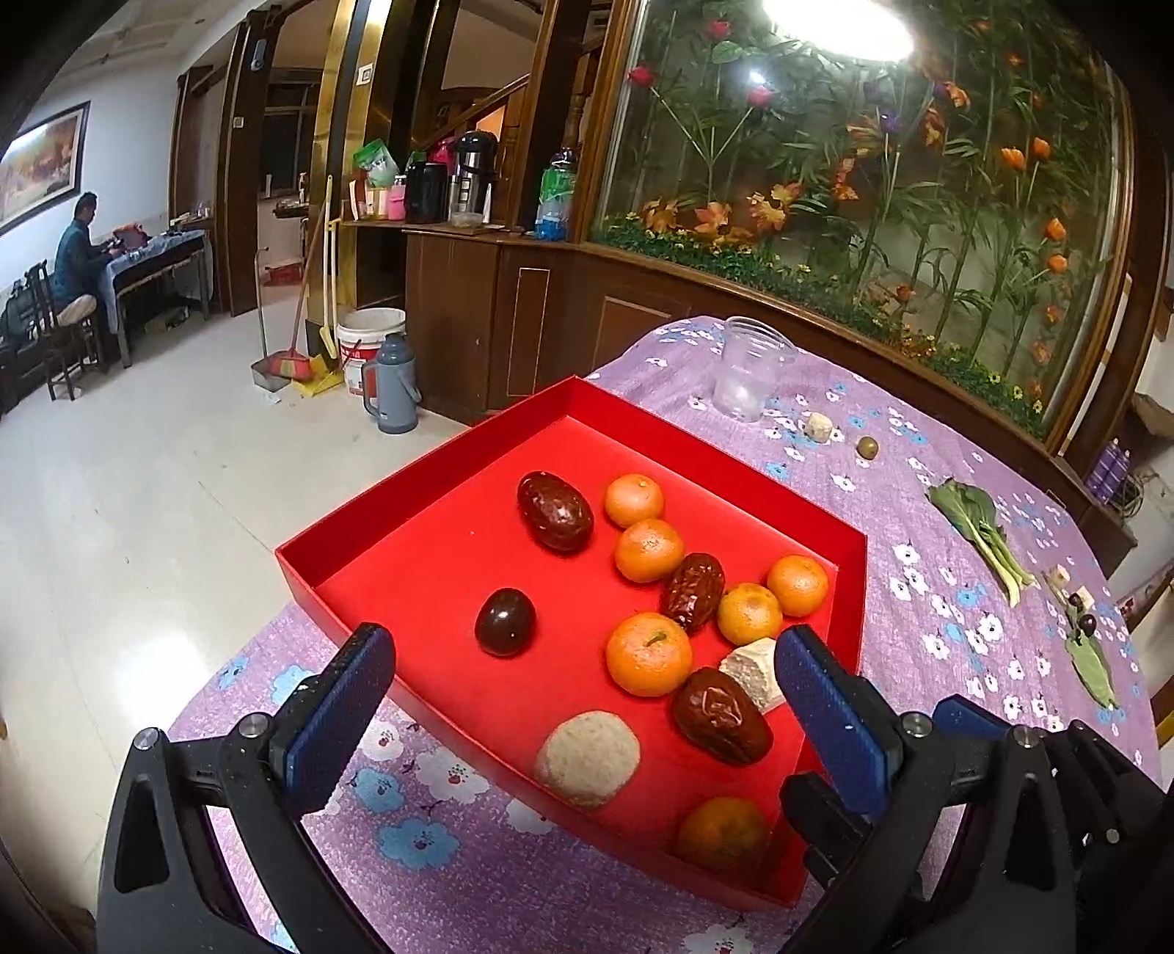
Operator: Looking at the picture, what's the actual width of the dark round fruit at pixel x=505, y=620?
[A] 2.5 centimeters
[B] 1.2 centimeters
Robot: A
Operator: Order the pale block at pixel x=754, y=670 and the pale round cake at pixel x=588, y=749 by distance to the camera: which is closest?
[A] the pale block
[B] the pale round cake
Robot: B
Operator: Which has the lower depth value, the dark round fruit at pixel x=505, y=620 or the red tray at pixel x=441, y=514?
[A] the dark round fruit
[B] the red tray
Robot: A
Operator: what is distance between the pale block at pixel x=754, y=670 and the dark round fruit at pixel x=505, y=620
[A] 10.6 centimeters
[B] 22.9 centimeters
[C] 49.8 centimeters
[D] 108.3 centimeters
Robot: A
